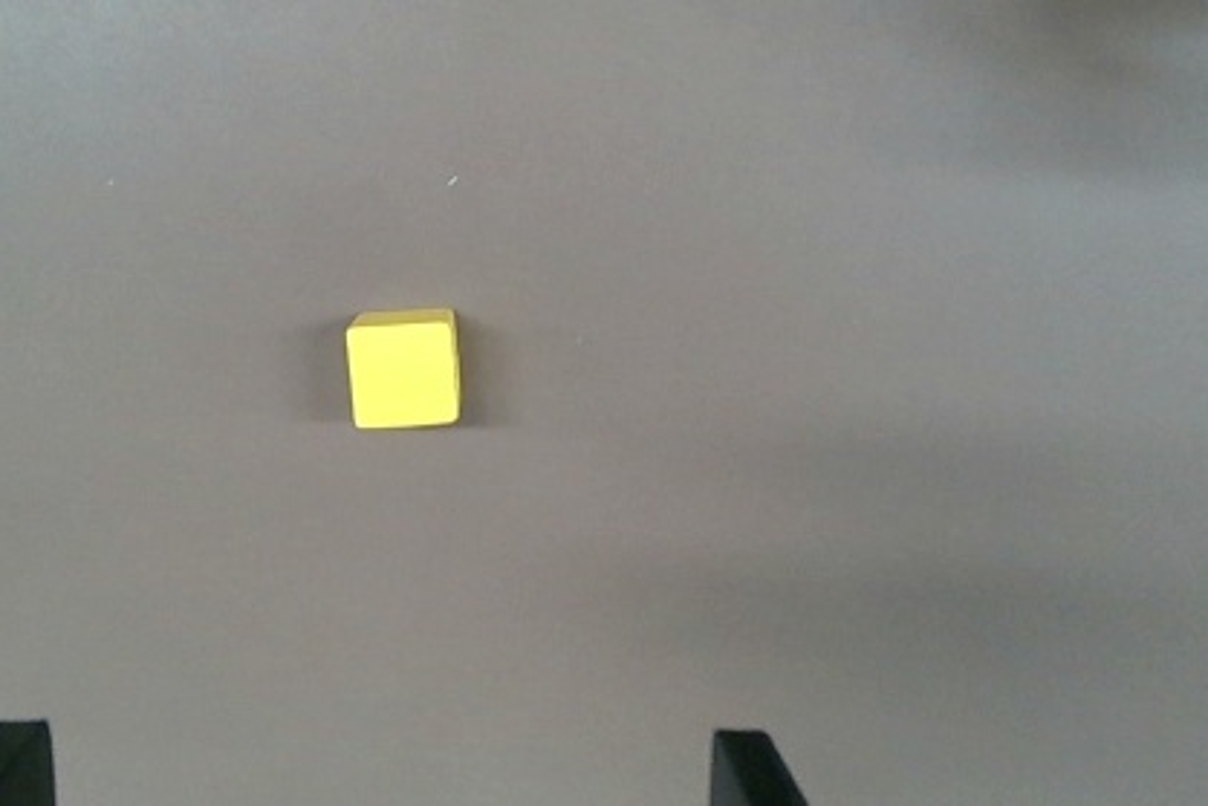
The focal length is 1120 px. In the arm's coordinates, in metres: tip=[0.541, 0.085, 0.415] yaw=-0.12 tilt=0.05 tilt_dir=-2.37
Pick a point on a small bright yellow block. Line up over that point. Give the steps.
Small bright yellow block: at (406, 353)
Spot straight below the gripper: (459, 359)
Offset right in the image ≈ -0.025 m
Offset up in the image ≈ 0.004 m
Image right, in the arm's axes = (cos(yaw), sin(yaw)) = (cos(-0.12), sin(-0.12)) = (0.993, -0.120)
Image up, in the arm's axes = (-sin(yaw), cos(yaw)) = (0.120, 0.993)
Move = offset right × image right + offset up × image up = -0.025 × (0.993, -0.120) + 0.004 × (0.120, 0.993) = (-0.024, 0.007) m
New position = tip + move = (0.541, 0.085) + (-0.024, 0.007) = (0.517, 0.092) m
Distance to move = √((-0.024)² + 0.007²) = 0.025 m
Lined up before moving (within 0.02 m)? 0.025 ≥ 0.02, so no
